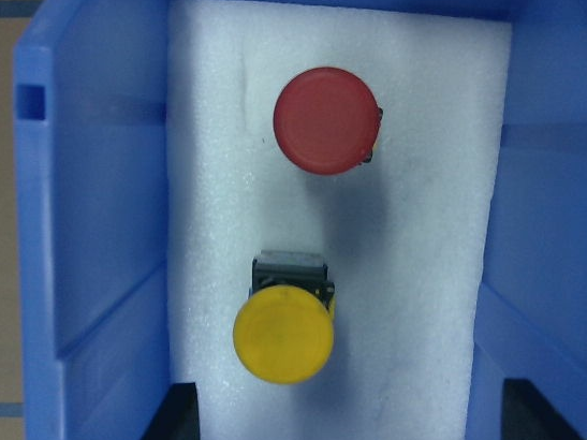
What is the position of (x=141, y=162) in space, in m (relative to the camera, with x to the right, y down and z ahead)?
(-0.066, -0.025, 0.218)

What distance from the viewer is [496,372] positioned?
243 millimetres

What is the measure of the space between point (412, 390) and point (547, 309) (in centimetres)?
9.4

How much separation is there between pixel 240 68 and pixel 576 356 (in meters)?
0.189

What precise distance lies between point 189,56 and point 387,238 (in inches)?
5.23

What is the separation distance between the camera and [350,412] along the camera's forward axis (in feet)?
0.875

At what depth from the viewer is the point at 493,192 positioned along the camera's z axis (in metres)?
0.248

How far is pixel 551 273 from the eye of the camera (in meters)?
0.200

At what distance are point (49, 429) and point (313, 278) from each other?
11.7cm

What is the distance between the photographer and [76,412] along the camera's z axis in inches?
6.84

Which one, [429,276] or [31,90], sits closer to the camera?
[31,90]

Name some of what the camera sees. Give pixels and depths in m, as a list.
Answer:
- yellow button [284, 334]: 0.196 m
- red button [325, 119]: 0.174 m

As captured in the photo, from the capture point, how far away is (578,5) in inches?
7.37

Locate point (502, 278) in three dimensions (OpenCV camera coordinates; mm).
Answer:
(102, 29, 240)

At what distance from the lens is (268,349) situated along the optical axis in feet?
0.646

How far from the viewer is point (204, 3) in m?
0.241

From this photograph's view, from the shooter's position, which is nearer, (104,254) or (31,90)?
(31,90)

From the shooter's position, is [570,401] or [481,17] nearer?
[570,401]
